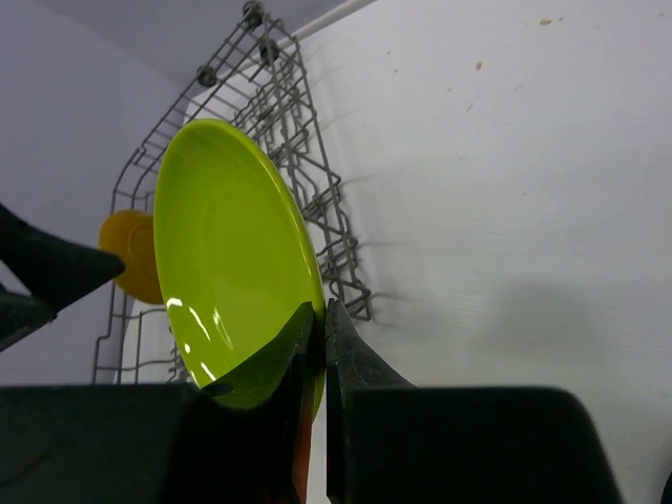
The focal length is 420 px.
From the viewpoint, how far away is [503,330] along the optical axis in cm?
30.4

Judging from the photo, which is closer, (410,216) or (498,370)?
(498,370)

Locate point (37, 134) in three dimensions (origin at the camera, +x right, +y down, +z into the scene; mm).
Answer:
(-503, -201, 686)

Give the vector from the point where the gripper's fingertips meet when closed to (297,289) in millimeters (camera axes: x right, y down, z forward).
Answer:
(-11, -6, 17)

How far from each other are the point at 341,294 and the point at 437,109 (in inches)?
7.99

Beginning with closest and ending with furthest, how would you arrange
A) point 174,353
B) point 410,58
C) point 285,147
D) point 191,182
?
point 191,182, point 410,58, point 285,147, point 174,353

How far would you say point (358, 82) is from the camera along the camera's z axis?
0.50m

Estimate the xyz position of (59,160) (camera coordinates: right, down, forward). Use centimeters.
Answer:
(-48.1, -16.4, 70.9)

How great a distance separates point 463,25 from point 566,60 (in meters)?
0.12

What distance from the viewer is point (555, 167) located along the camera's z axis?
30.9 centimetres

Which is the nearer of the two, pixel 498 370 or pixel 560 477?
pixel 560 477

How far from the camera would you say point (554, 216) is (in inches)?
11.80

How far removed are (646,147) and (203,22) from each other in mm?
660

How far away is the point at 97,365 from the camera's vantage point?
0.73 m

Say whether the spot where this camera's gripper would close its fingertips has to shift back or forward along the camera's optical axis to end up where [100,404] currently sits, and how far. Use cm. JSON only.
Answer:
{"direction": "back", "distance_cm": 11.6}

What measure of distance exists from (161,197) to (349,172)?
272mm

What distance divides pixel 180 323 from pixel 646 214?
0.30 meters

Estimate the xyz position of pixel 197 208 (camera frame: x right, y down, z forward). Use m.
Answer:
(-0.072, -0.024, 0.214)

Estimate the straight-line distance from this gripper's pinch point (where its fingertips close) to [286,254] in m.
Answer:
0.03

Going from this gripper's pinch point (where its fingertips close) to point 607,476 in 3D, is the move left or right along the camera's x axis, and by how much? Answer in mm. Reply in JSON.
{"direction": "right", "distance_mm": 26}

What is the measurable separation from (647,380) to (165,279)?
288mm

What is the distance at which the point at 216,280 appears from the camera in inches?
8.63

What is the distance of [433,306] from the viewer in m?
0.35

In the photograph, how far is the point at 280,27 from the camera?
580 mm

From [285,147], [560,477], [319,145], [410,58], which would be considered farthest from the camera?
[285,147]

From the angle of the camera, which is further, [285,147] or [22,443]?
[285,147]

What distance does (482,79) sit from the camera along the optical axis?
14.76 inches
